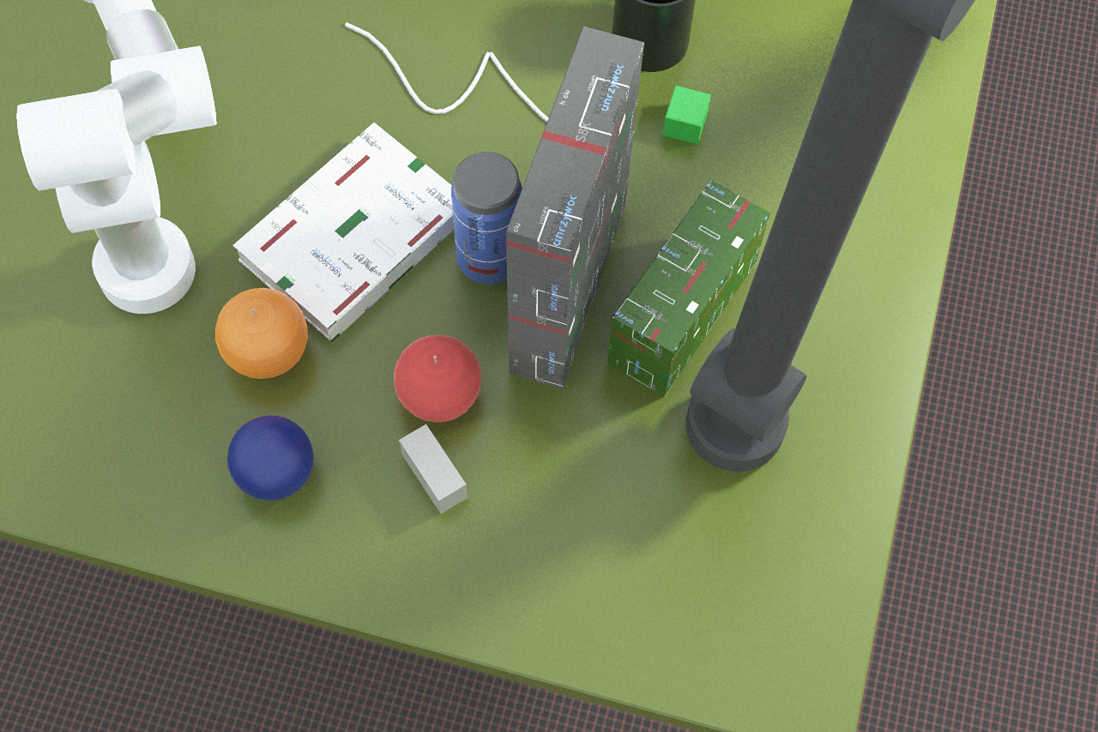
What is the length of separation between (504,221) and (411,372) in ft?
0.512

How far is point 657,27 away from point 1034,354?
1007 mm

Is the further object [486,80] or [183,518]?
[486,80]

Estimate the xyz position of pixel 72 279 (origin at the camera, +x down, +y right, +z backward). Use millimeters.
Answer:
(-81, -450, -1481)

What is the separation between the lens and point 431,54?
5.228 ft

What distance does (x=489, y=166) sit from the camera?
137.1 cm

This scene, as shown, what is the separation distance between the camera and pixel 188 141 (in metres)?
1.546

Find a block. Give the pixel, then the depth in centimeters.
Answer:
[433,469], 137.0 centimeters

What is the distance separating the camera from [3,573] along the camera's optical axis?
6.926ft

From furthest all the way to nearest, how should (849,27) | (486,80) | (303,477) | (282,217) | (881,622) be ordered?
(881,622)
(486,80)
(282,217)
(303,477)
(849,27)

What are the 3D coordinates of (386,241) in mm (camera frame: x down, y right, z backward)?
(-117, -152, -1470)

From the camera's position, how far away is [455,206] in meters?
1.376

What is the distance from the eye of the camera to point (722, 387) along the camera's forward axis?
1316 millimetres

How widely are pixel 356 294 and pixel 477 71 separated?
0.290 meters

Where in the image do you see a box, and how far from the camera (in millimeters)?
(686, 287), 1379 millimeters

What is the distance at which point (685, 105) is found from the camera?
1531mm

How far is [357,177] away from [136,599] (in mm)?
860

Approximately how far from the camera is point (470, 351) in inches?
55.01
